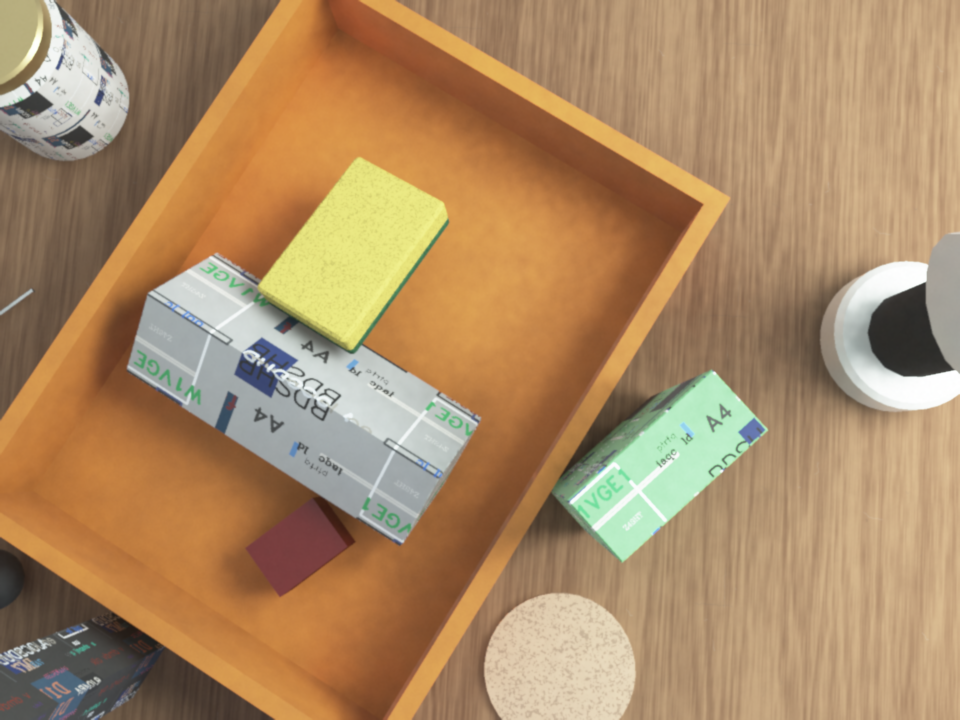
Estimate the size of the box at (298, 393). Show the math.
True span ≈ 20.4 cm
Opposite edges: (146, 298), (443, 483)
Span in pixels = √((443 - 146)² + (483 - 298)²) = 350 px
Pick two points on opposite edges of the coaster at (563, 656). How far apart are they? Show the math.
True span ≈ 9.5 cm
Opposite edges: (486, 656), (633, 656)
Span in pixels = 633 - 486 = 147 px
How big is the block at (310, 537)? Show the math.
True span ≈ 5.7 cm
Opposite edges: (263, 573), (337, 517)
Span in pixels = √((337 - 263)² + (573 - 517)²) = 93 px
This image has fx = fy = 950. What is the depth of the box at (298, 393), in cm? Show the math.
Distance = focal length × true span / span in pixels = 950 × 20.4 / 350 = 55.4 cm
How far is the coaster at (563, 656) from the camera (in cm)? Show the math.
Distance = focal length × true span / span in pixels = 950 × 9.5 / 147 = 61.4 cm
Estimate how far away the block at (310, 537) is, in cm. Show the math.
Distance = focal length × true span / span in pixels = 950 × 5.7 / 93 = 58.2 cm
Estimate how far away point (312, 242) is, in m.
0.580
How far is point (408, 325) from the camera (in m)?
0.643
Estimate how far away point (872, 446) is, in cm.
62.9
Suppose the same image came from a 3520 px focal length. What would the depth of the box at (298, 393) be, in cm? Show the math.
Distance = focal length × true span / span in pixels = 3520 × 20.4 / 350 = 205.2 cm
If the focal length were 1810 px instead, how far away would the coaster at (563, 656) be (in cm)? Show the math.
Distance = focal length × true span / span in pixels = 1810 × 9.5 / 147 = 117.0 cm
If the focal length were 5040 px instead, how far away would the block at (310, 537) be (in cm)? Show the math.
Distance = focal length × true span / span in pixels = 5040 × 5.7 / 93 = 308.9 cm
